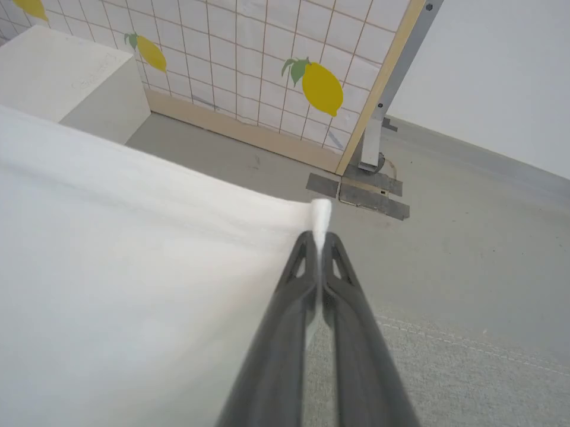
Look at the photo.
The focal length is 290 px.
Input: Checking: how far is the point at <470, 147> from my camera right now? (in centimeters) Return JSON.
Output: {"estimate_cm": 68.1}
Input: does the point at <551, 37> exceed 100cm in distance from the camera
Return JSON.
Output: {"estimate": false}
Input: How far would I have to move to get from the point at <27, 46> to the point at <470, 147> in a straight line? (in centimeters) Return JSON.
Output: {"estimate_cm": 94.1}
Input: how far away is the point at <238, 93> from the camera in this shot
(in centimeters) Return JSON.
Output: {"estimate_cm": 55.7}
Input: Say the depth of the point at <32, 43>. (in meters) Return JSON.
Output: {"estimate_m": 0.544}
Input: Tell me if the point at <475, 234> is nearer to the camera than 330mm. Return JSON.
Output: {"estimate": false}
